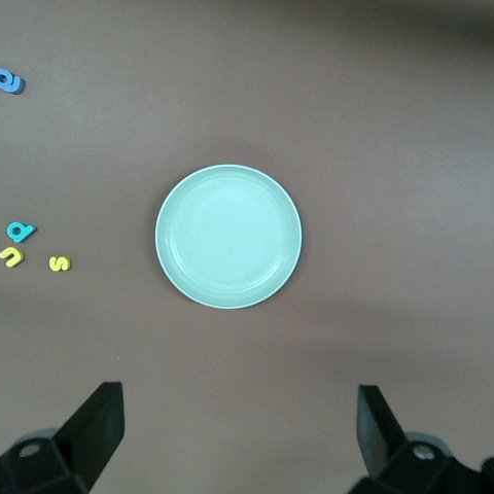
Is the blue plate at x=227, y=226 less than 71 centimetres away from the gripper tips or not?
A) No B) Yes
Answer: B) Yes
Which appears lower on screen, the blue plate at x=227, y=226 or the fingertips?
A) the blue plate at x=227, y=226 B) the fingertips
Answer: B) the fingertips
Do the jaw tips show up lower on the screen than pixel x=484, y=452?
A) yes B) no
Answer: B) no
